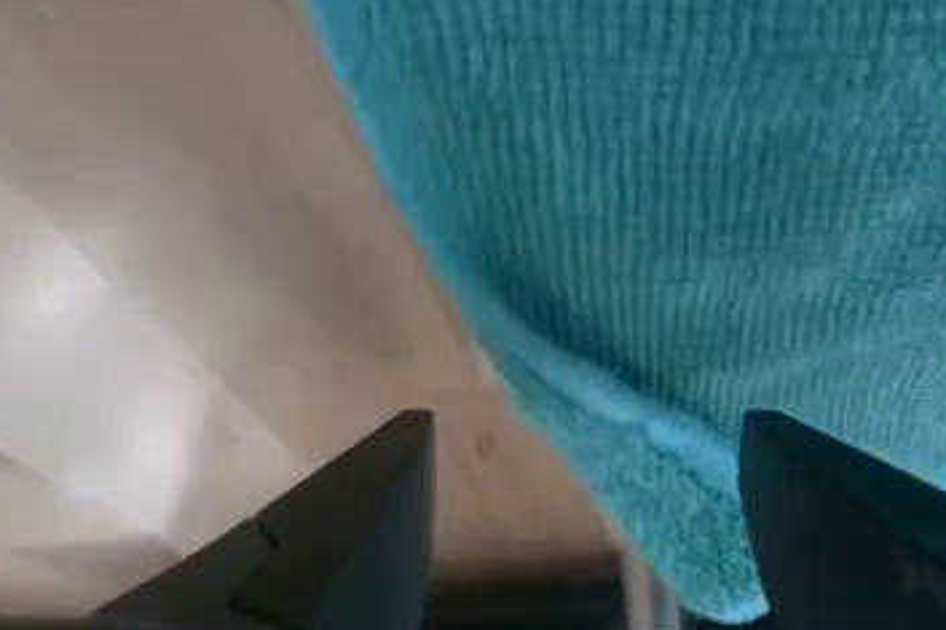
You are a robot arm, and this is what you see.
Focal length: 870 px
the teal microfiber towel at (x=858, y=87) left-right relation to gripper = right
